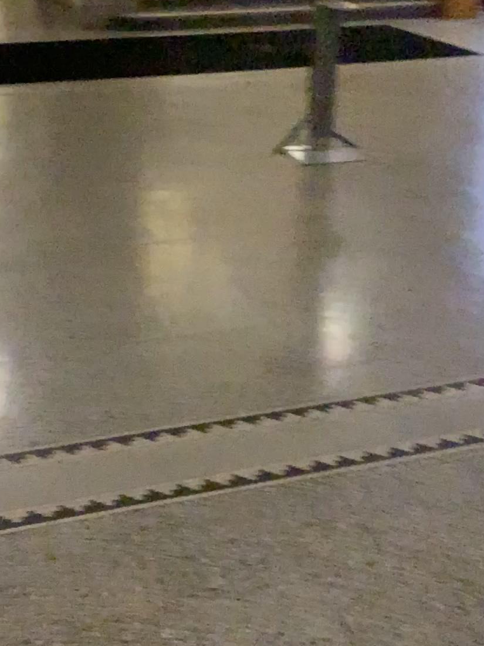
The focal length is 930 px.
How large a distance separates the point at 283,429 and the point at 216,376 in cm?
40

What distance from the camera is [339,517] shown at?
7.98 ft

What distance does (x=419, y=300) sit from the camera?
12.3ft

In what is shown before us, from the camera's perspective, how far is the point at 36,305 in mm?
3671

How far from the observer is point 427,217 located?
4591 mm

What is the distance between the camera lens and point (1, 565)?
7.31ft

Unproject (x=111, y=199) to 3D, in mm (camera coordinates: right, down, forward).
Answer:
(-676, -633, 4860)

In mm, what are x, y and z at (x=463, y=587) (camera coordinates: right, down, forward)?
(525, 625, 2178)

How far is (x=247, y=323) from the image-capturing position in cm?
355

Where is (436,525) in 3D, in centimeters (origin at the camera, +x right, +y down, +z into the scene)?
(51, 53, 240)

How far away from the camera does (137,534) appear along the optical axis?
2357mm

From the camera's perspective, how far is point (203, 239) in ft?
14.3

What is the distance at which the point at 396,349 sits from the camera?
3354mm
